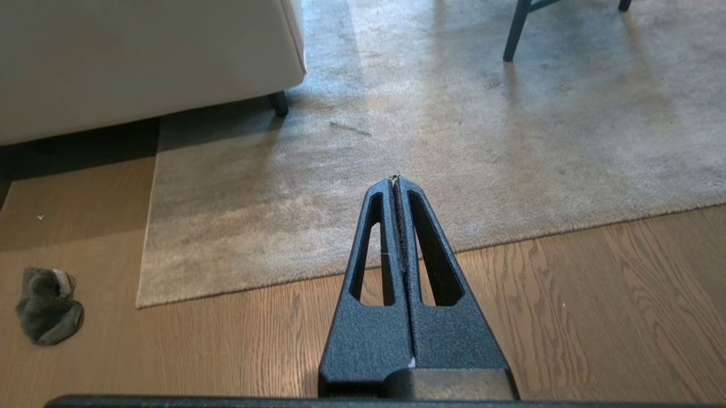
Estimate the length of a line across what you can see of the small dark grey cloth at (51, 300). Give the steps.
Physical span ≈ 15.4 cm
Endpoints: (42, 345), (58, 269)
Apparent span = √((58 - 42)² + (345 - 269)²) = 78 px
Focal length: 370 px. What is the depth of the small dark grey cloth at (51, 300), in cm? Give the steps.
Distance from the camera = focal length · physical span / apparent span = 370 · 15.4 / 78 = 73.1 cm
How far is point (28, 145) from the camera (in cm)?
101.1
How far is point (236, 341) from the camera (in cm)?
72.4
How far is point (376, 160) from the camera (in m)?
0.869
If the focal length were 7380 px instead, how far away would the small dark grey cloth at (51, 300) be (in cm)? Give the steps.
Distance from the camera = focal length · physical span / apparent span = 7380 · 15.4 / 78 = 1457.1 cm
